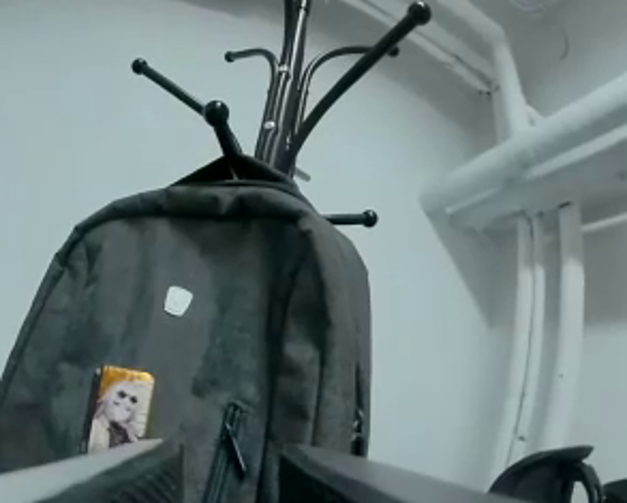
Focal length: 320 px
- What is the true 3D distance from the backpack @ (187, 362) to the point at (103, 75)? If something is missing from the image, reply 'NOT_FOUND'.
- approx 132.3 cm
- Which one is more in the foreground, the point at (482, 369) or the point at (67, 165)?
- Going with the point at (67, 165).
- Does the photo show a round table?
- No
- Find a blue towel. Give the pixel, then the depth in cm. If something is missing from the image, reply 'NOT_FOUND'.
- NOT_FOUND
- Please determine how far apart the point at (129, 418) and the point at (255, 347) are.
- It's about 9.9 cm.
